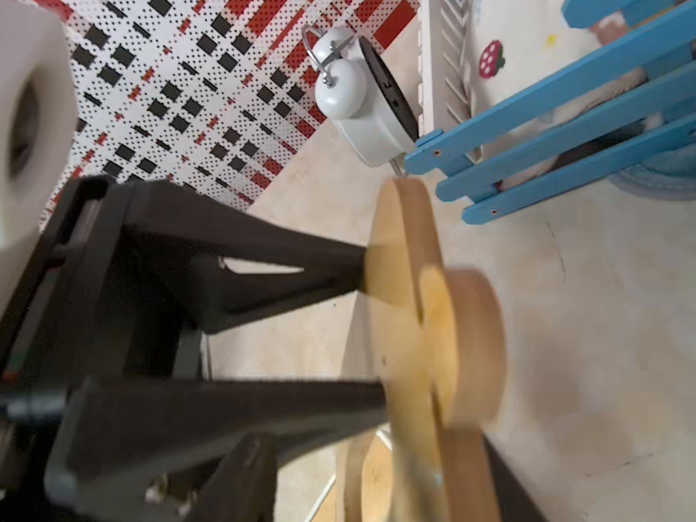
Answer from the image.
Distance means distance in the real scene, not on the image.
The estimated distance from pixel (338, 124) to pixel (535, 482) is 0.285 m.
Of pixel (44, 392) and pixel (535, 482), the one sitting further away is pixel (535, 482).
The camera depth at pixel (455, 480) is 0.068 m.
